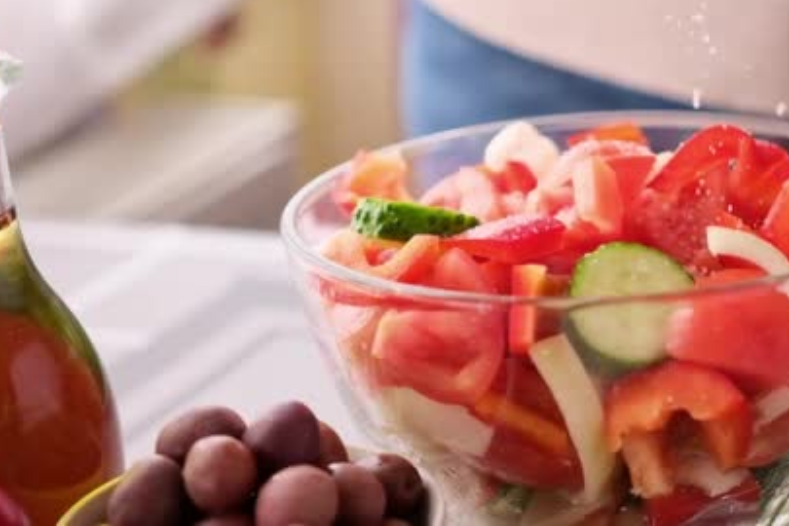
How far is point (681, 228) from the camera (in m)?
0.958
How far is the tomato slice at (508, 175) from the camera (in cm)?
102.9
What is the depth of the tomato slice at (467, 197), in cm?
101.5
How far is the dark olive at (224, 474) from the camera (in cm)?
86.7
